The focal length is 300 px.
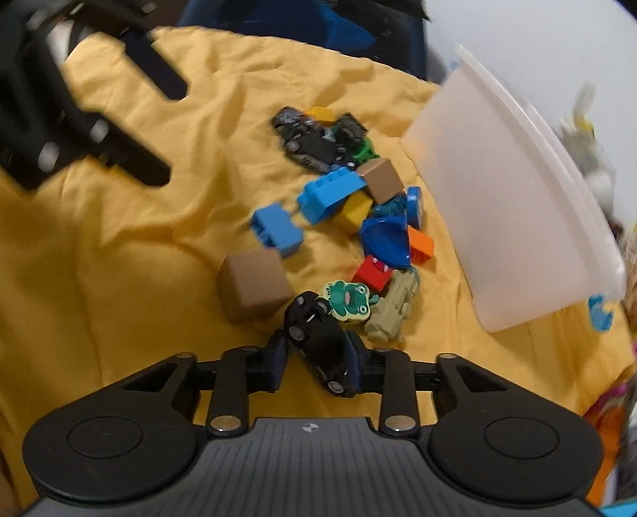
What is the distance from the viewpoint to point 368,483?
0.128 ft

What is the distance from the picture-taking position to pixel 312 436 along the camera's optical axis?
0.168 ft

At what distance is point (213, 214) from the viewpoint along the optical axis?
0.180 metres

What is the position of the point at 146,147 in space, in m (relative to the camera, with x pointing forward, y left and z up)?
(0.110, 0.076, 0.054)

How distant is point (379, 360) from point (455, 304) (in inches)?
6.37

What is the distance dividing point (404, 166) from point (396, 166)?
0.041 feet

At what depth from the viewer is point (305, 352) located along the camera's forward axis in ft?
0.448

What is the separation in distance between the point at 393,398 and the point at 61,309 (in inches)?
6.38

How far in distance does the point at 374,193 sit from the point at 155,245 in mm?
160

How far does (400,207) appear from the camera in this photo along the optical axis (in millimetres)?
232

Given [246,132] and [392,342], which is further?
[246,132]

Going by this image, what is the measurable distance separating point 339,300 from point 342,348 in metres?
0.044

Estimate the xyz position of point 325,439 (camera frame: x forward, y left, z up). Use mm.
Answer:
(51, -2, -33)

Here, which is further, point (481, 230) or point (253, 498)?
point (481, 230)

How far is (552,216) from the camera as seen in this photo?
0.550 feet

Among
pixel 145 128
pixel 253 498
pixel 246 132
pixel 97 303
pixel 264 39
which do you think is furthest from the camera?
pixel 264 39

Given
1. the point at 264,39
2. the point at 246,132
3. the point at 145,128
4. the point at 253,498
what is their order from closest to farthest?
the point at 253,498
the point at 145,128
the point at 246,132
the point at 264,39

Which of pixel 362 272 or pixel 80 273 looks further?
pixel 362 272

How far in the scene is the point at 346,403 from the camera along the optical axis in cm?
16.3

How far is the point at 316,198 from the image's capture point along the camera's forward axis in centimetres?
19.3

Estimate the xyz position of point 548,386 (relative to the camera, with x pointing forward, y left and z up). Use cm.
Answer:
(24.9, -27.4, -14.0)

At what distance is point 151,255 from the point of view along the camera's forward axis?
15.2cm

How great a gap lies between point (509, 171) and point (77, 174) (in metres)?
0.323
